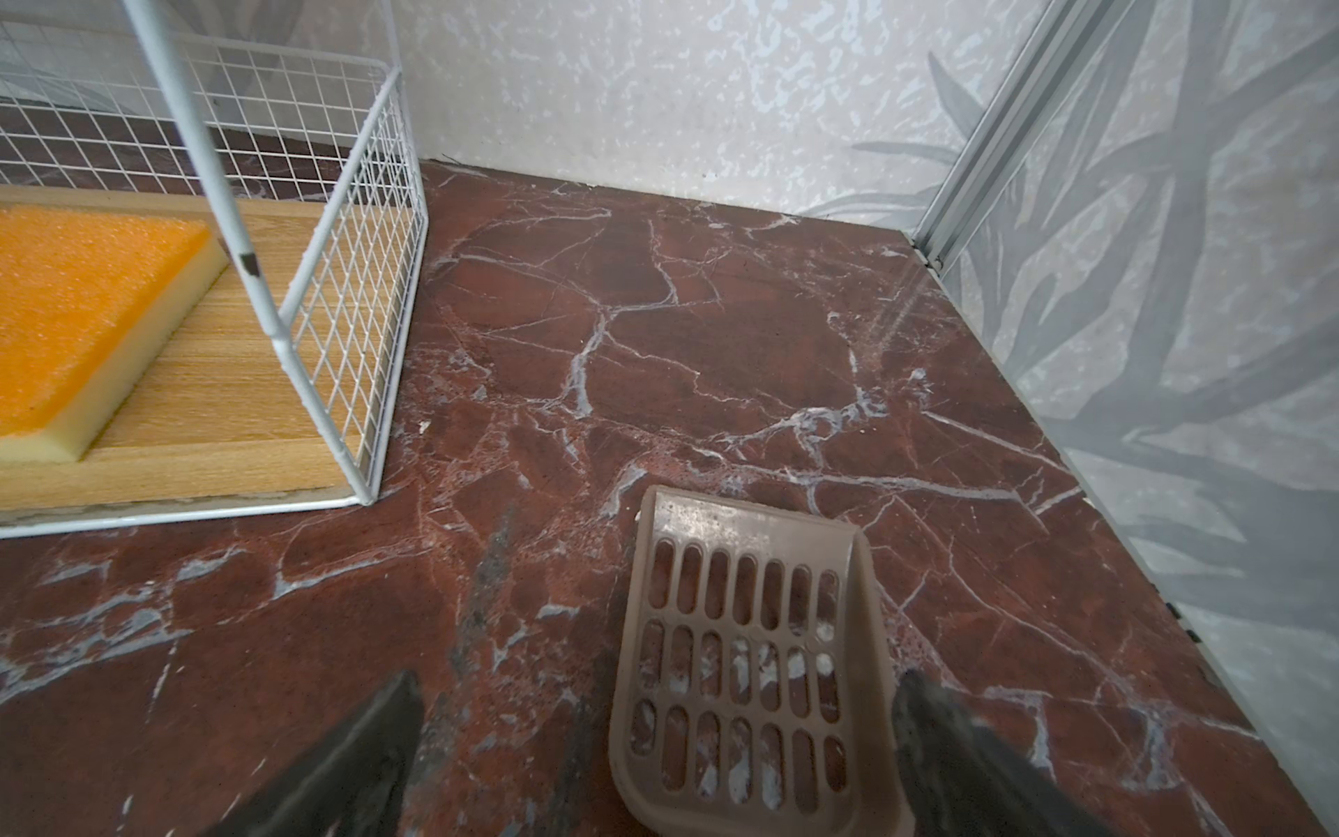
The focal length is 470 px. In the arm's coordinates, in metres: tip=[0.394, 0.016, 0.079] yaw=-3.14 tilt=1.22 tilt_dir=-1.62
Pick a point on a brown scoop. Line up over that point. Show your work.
Brown scoop: pixel (747, 653)
Going straight down, the gripper lands at: (621, 744)
Gap right in the image ≈ 0.046 m
Gap up in the image ≈ 0.031 m
Image right, in the arm's axes = (cos(yaw), sin(yaw)) = (cos(-3.14), sin(-3.14)) = (-1.000, -0.002)
Image up, in the arm's axes = (-sin(yaw), cos(yaw)) = (0.002, -1.000)
Move = gap right * image right + gap up * image up = 0.046 * (-1.000, -0.002) + 0.031 * (0.002, -1.000) = (-0.046, -0.031) m
New position = tip + move = (0.394, 0.016) + (-0.046, -0.031) = (0.348, -0.015) m
Distance to move = sqrt((-0.046)^2 + (-0.031)^2) = 0.055 m
Lined up already (within 0.02 m)? 0.055 >= 0.02, so no
